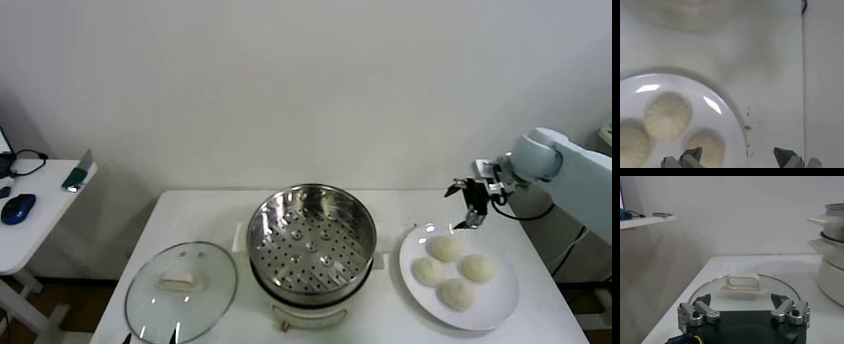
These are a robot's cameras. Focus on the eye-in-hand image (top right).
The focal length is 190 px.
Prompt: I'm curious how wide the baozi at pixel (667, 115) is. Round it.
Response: 8 cm

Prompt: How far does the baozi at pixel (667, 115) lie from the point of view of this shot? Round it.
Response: 35 cm

